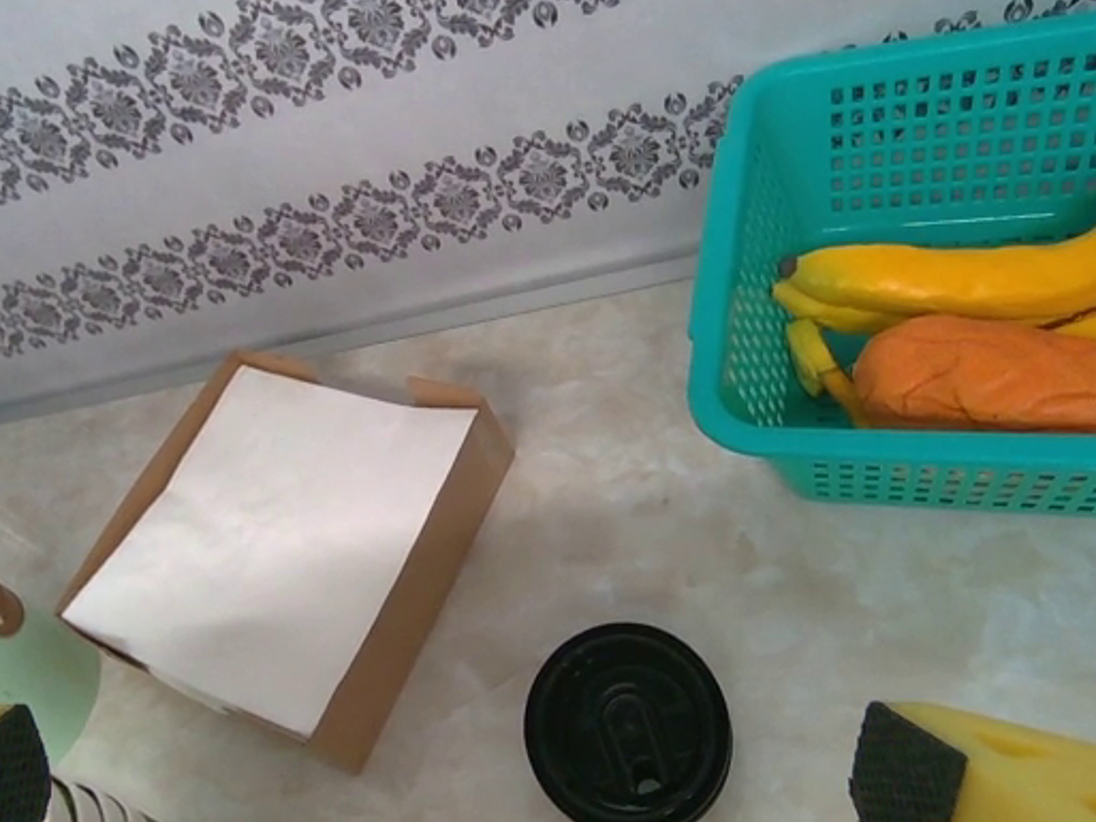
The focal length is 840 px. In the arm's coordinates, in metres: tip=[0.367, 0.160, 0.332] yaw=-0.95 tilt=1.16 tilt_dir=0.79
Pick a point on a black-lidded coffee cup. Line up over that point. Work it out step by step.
Black-lidded coffee cup: pixel (629, 731)
Going straight down, the gripper lands: below the picture
Error right in the picture ≈ -0.029 m
Error up in the picture ≈ 0.100 m
Picture right, in the arm's axes = (cos(yaw), sin(yaw)) = (cos(-0.95), sin(-0.95)) = (0.582, -0.813)
Picture up, in the arm's axes = (-sin(yaw), cos(yaw)) = (0.813, 0.582)
Move = error right × picture right + error up × picture up = -0.029 × (0.582, -0.813) + 0.100 × (0.813, 0.582) = (0.064, 0.082) m
Target = tip + move = (0.367, 0.160) + (0.064, 0.082) = (0.431, 0.242) m
Distance to move = √(0.064² + 0.082²) = 0.104 m
Lined up to begin with (within 0.02 m)? 0.104 ≥ 0.02, so no
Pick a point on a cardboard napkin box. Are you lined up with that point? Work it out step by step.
Cardboard napkin box: pixel (298, 549)
Going straight down, the gripper lands: below the picture
Error right in the picture ≈ -0.198 m
Error up in the picture ≈ 0.218 m
Picture right, in the arm's axes = (cos(yaw), sin(yaw)) = (cos(-0.95), sin(-0.95)) = (0.582, -0.813)
Picture up, in the arm's axes = (-sin(yaw), cos(yaw)) = (0.813, 0.582)
Move = error right × picture right + error up × picture up = -0.198 × (0.582, -0.813) + 0.218 × (0.813, 0.582) = (0.062, 0.288) m
Target = tip + move = (0.367, 0.160) + (0.062, 0.288) = (0.429, 0.448) m
Distance to move = √(0.062² + 0.288²) = 0.295 m
Lined up (within 0.02 m)? 0.295 ≥ 0.02, so no
